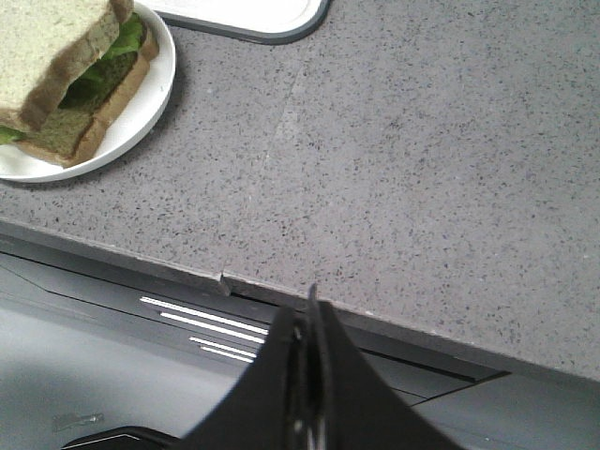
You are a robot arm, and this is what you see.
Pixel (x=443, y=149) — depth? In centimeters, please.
About 33.2 cm.
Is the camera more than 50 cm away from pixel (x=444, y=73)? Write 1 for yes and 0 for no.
0
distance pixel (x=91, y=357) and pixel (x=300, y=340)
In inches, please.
About 49.9 in.
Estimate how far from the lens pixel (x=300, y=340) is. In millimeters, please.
About 94 mm.
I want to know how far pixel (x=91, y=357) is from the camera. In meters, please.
About 1.195 m.
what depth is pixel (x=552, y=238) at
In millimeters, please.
About 300 mm.
